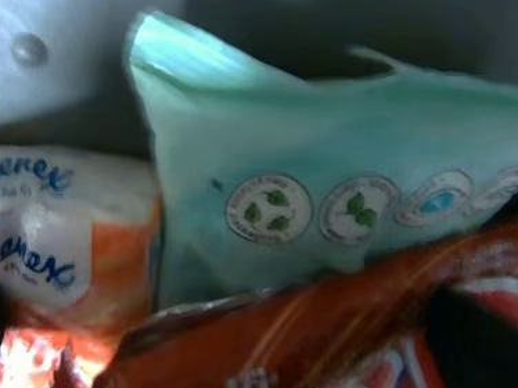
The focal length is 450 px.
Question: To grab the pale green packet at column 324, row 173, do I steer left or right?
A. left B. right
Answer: B

